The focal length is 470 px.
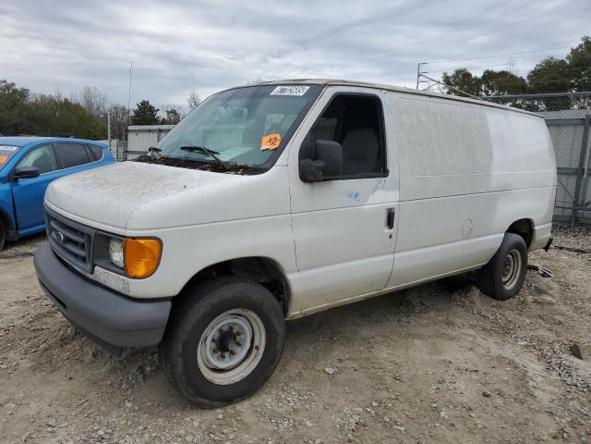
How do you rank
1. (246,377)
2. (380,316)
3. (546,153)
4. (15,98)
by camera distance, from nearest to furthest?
(246,377) → (380,316) → (546,153) → (15,98)

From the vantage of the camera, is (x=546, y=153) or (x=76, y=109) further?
(x=76, y=109)

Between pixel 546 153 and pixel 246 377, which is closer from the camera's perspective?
pixel 246 377

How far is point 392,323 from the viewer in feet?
14.9

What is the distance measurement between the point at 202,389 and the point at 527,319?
362cm

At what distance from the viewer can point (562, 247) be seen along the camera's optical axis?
8047 mm

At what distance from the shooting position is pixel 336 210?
3361 mm

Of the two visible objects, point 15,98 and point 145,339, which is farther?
point 15,98

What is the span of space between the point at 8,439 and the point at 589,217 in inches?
407

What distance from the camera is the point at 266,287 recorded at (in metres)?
3.47

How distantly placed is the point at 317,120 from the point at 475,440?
7.56 ft

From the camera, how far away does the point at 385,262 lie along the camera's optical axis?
12.4 ft

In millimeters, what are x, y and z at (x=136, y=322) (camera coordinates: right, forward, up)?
(-869, 2555, -546)

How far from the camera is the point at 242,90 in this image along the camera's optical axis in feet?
12.7

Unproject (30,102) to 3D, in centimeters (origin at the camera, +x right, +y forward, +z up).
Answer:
(-2531, 4466, 1140)

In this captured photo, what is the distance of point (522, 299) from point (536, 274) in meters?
1.05

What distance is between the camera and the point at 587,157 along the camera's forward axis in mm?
9195

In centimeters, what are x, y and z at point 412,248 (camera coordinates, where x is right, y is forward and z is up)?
(99, 396, -22)

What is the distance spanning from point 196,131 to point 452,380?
276 centimetres

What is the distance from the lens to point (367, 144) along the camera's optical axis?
3.80m

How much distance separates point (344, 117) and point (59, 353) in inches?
116

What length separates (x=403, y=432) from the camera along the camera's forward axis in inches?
115

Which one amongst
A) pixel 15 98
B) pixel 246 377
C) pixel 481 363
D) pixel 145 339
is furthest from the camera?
pixel 15 98
